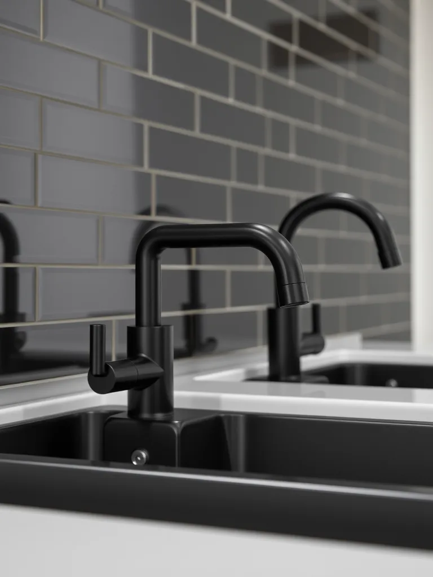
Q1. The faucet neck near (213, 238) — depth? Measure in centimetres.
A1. Around 140.4 cm.

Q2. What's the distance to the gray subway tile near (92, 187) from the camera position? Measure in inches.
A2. Around 65.1 in.

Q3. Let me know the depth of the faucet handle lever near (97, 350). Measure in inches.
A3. Around 54.1 in.

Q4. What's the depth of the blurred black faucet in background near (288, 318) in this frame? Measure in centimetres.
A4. Around 181.1 cm.

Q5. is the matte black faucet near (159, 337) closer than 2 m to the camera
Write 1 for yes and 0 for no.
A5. 1

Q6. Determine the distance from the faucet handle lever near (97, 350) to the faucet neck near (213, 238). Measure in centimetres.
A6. Around 16.7 cm.

